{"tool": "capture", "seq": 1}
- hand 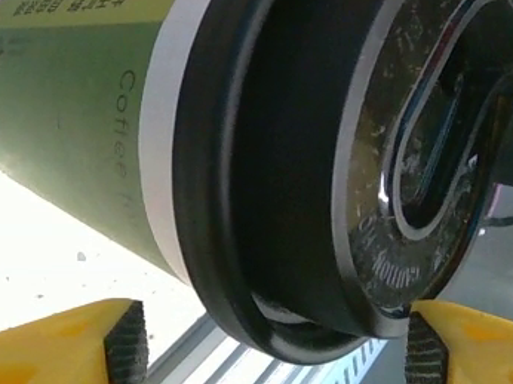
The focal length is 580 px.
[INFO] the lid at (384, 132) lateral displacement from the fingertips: right by 0.016 meters
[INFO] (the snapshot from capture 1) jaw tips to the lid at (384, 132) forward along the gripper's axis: 0.007 meters
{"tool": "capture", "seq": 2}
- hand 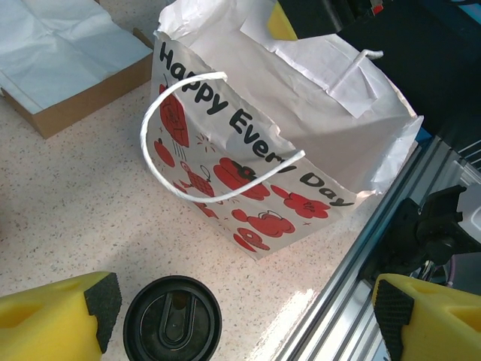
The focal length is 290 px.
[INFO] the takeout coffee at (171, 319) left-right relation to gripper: left
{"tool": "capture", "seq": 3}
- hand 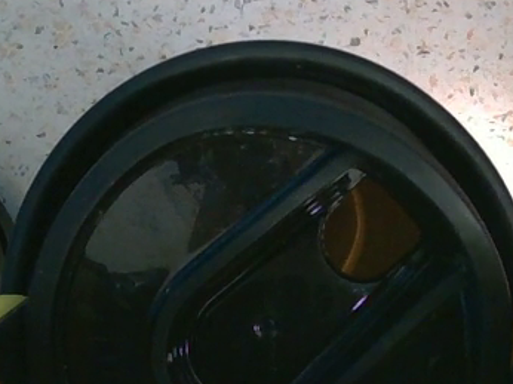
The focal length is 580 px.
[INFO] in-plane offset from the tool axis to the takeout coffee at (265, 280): left by 0.001 meters; up by 0.011 meters
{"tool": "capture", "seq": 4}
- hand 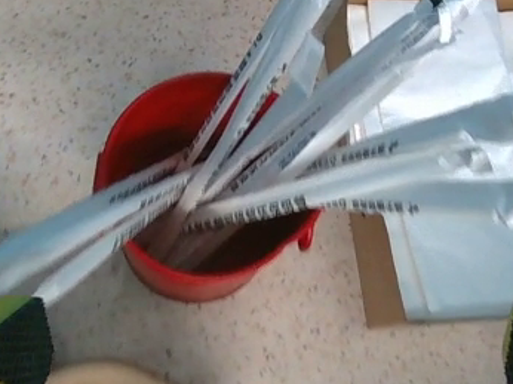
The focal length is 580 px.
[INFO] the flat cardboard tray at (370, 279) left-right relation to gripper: right
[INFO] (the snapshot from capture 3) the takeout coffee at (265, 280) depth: 0.087 meters
